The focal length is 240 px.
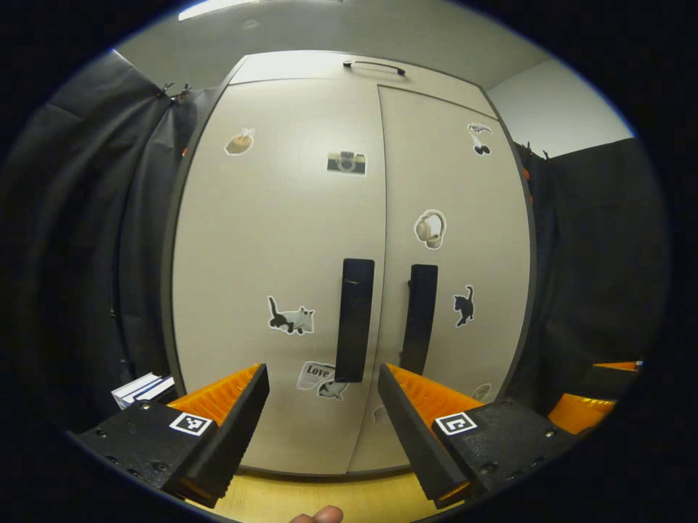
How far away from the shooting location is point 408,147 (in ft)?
0.71

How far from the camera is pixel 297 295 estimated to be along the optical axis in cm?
19.1

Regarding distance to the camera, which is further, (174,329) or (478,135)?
(478,135)

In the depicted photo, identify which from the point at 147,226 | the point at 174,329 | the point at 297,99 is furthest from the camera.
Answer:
the point at 147,226

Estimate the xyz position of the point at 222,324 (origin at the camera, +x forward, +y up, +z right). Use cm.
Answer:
(17.9, -6.5, -11.2)

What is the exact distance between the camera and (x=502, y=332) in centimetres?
21.8

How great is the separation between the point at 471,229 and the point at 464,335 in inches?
4.86

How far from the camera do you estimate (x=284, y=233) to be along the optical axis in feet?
0.63

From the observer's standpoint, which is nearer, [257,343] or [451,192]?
[257,343]

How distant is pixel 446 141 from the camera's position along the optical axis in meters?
0.22

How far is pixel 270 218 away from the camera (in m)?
0.19

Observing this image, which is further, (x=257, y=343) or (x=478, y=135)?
(x=478, y=135)

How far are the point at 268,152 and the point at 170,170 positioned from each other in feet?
1.96

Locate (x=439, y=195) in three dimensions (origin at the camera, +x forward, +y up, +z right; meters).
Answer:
(0.216, 0.075, 0.093)

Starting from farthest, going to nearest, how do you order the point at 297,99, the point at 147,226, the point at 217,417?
1. the point at 147,226
2. the point at 297,99
3. the point at 217,417

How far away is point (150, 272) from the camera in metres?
0.49

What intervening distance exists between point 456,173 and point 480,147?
0.08 metres

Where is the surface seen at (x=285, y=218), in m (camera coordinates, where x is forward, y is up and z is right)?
(0.194, 0.043, -0.055)

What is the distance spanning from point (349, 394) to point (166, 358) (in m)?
0.68

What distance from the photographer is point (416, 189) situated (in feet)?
0.70

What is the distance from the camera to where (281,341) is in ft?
0.61

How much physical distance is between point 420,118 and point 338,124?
105 mm

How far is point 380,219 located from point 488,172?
0.17 metres
